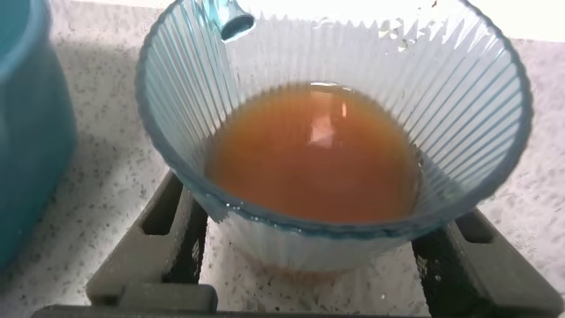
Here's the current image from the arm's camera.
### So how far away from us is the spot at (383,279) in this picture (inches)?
About 5.6 inches.

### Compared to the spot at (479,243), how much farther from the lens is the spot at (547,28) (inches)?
by 6.2 inches

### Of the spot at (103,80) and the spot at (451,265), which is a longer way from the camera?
I'd go with the spot at (103,80).

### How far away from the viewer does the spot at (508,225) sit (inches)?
6.2 inches.

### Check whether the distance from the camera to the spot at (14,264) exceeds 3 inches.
Yes.

